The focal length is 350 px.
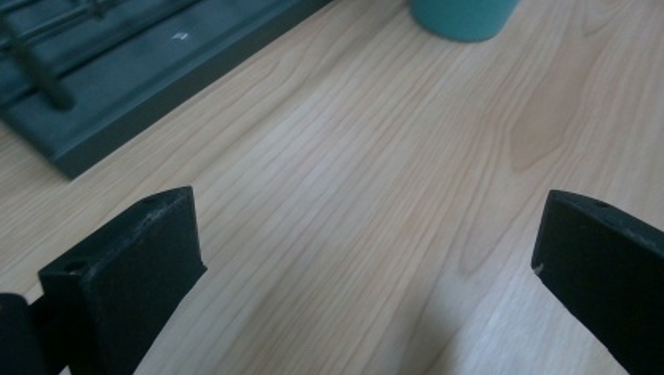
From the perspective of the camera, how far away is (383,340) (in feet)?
0.383

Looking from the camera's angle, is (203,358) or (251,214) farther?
(251,214)

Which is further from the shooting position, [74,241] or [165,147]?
[165,147]

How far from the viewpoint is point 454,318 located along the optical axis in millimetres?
121

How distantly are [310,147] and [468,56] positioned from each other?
0.112 meters

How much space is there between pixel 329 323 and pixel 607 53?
0.744 feet

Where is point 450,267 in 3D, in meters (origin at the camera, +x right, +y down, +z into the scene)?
(0.045, 0.030, 0.131)

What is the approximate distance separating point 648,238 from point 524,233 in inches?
3.14

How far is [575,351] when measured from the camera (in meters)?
0.117

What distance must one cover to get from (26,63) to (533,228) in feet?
0.661

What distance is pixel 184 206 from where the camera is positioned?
8.0 cm

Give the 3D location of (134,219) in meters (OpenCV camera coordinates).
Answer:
(-0.040, 0.006, 0.069)

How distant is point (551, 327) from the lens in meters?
0.121

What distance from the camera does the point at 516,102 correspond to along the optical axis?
0.180m

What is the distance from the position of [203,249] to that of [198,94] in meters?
0.083

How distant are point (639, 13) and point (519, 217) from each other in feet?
0.654

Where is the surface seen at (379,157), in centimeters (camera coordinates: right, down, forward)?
(2.1, -1.4, 15.7)

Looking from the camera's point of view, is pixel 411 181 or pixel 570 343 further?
pixel 411 181

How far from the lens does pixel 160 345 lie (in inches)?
4.42

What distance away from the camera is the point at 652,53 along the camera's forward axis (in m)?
0.208

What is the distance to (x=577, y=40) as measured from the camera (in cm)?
21.1
